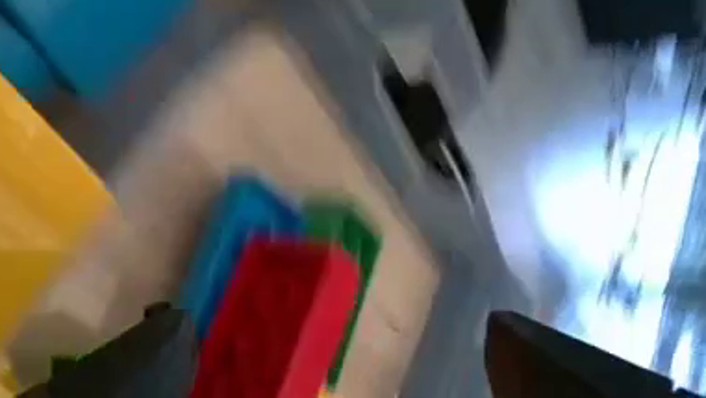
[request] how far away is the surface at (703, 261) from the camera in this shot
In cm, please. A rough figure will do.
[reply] The surface at (703, 261) sits about 434 centimeters away.
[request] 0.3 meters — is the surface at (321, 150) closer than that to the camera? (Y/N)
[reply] Y
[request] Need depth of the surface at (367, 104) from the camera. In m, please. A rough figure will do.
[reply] Roughly 0.22 meters.
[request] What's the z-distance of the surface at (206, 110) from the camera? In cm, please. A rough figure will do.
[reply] Roughly 19 centimeters.
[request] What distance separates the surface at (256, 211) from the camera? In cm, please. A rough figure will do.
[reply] Close to 17 centimeters.
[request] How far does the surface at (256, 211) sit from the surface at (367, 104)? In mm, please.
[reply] I'd say 72 millimeters.
